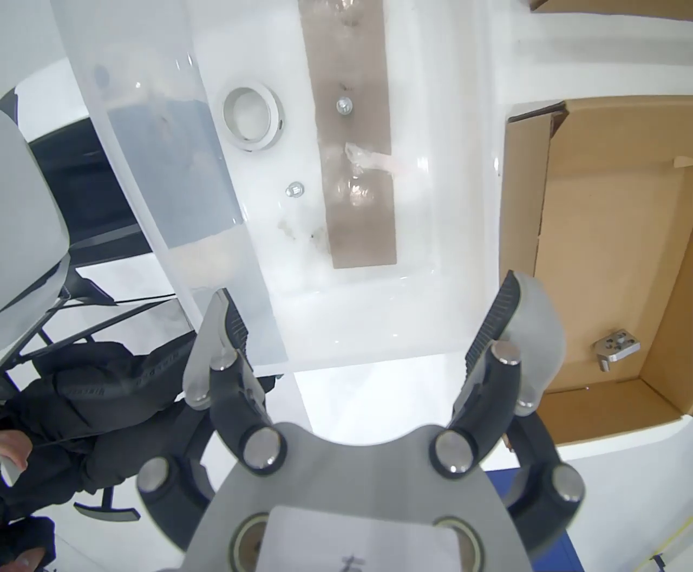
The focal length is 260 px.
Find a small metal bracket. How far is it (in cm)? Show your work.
Position in the image: (616, 348)
Edges: (598, 359), (632, 335)
Apparent size = √((632 − 598)² + (359 − 335)²) = 42 px
Physical size ≈ 4.5 cm
Depth = focal length × physical size / apparent size = 260 × 4.5 / 42 = 27.9 cm
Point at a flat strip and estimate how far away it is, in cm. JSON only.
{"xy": [358, 217], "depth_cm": 23.4}
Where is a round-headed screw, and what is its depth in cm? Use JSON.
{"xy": [345, 105], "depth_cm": 19.5}
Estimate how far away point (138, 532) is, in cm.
160.8
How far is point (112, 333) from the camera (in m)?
1.180
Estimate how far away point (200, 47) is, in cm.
18.0
